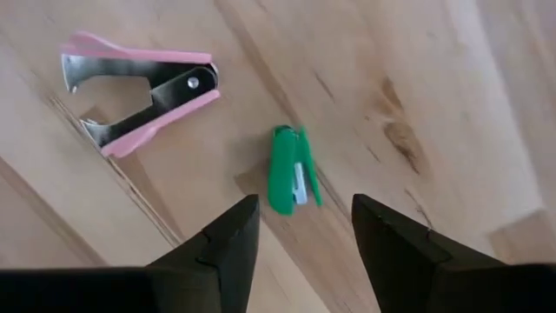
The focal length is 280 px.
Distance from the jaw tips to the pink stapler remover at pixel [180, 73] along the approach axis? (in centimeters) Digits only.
2.1
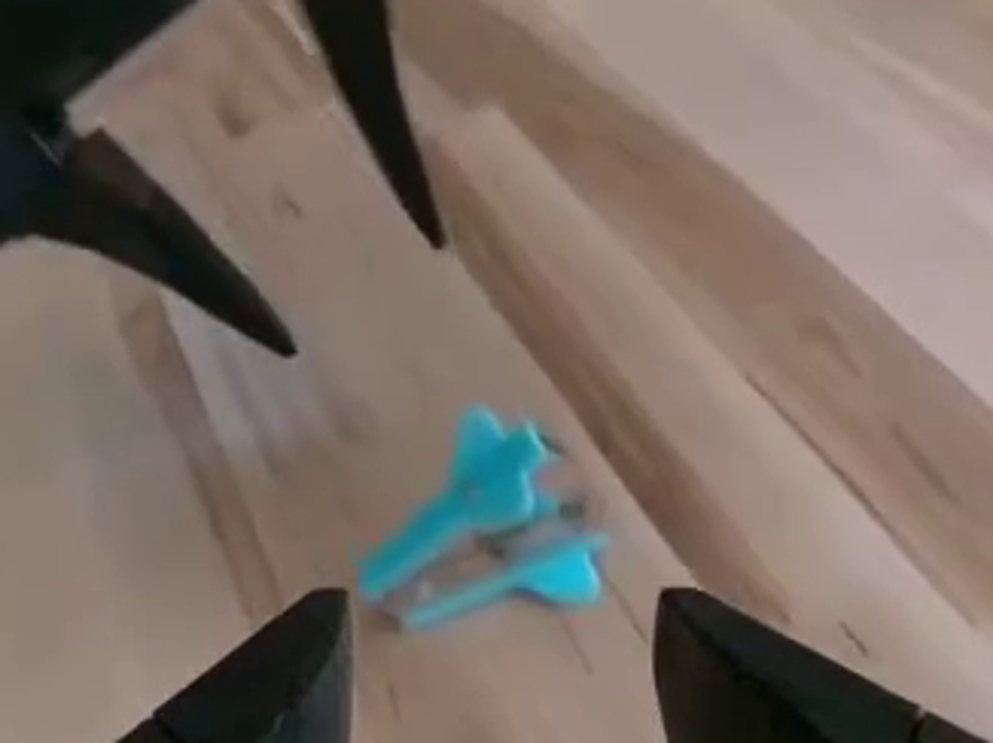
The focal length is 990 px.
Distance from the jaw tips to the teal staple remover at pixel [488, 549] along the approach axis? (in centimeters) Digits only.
11.6
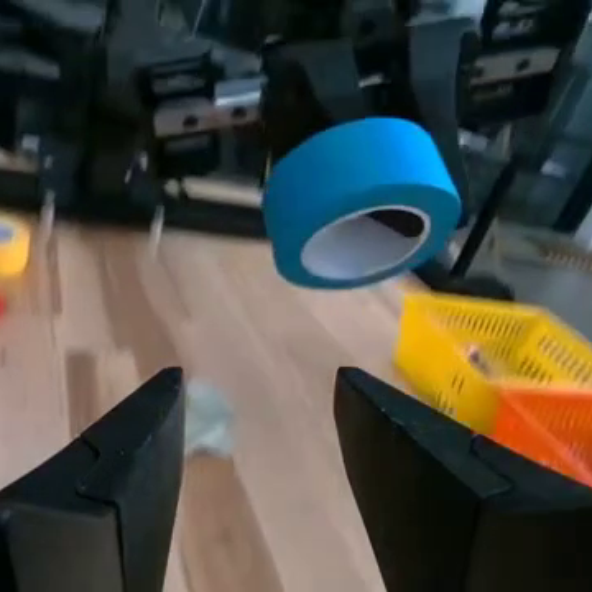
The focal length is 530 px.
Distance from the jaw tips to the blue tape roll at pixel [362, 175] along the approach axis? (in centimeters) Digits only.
5.4
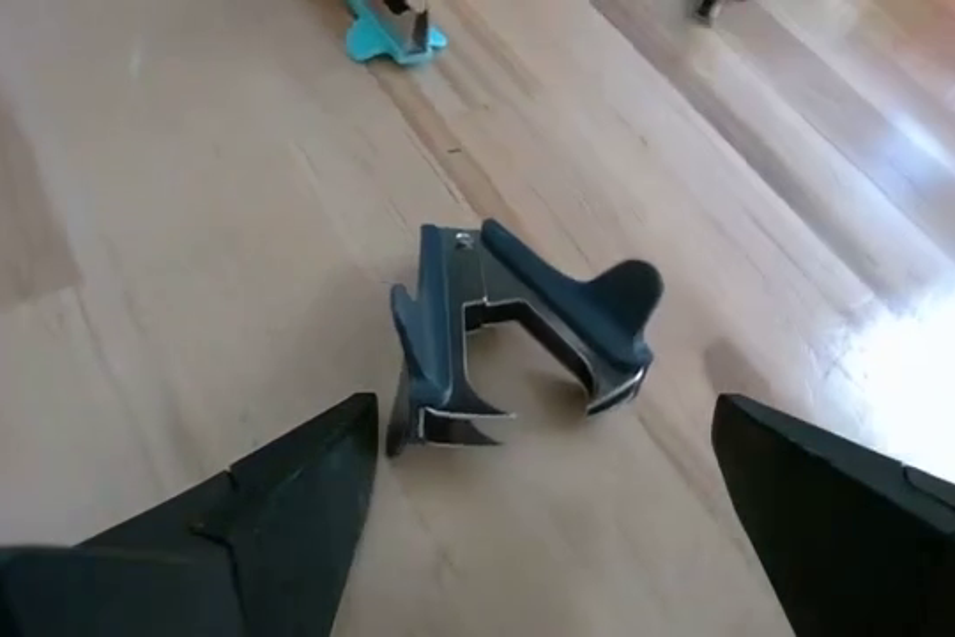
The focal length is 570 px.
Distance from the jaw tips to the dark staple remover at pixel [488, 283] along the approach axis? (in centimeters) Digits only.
1.7
